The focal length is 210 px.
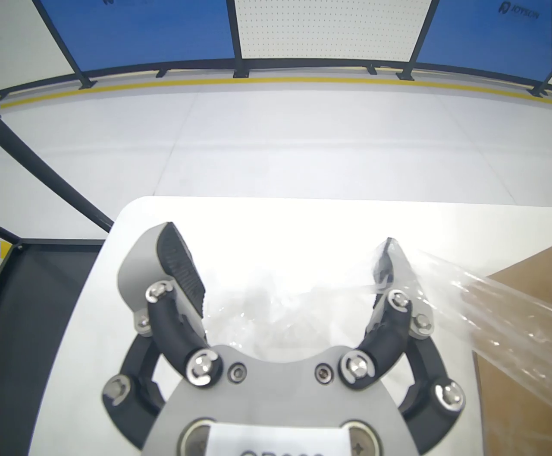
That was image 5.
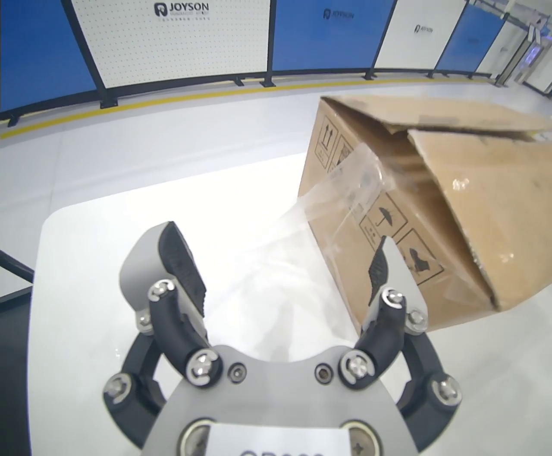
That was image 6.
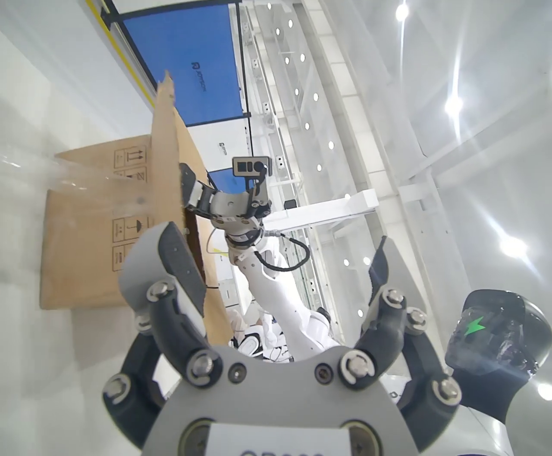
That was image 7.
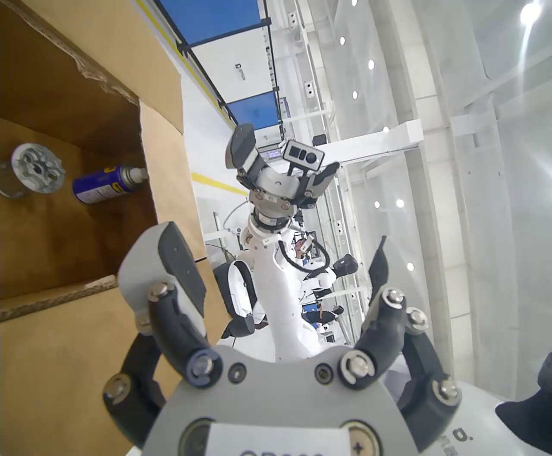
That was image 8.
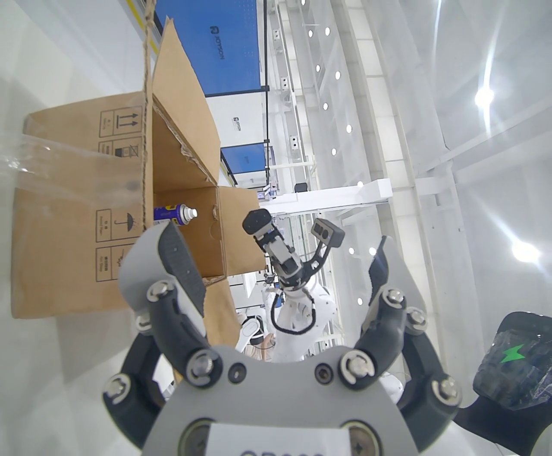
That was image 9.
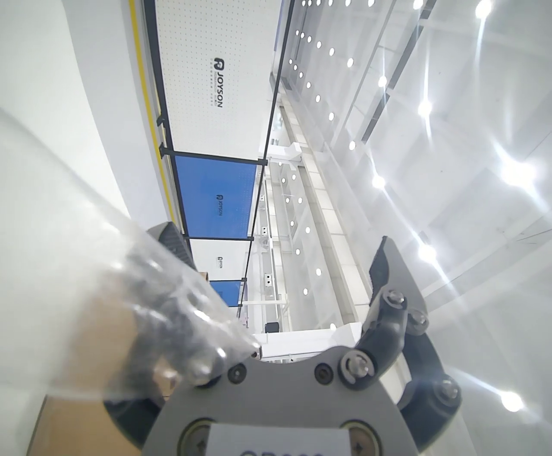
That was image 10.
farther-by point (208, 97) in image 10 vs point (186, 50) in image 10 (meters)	0.28
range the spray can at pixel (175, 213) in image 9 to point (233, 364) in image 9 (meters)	0.41
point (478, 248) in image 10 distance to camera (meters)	3.38
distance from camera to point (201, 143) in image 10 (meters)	2.22
